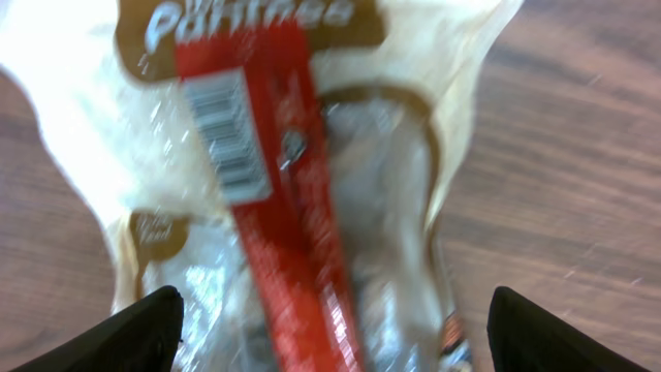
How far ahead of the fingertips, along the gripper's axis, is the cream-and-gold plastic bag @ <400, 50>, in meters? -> 0.051m
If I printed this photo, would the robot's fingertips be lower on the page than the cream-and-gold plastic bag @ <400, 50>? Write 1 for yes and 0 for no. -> 1
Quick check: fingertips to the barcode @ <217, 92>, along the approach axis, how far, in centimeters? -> 1.6cm
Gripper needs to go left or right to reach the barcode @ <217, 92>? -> Left
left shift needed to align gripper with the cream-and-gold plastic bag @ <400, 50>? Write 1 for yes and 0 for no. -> 0
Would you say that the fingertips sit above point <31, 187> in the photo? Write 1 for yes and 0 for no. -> 0
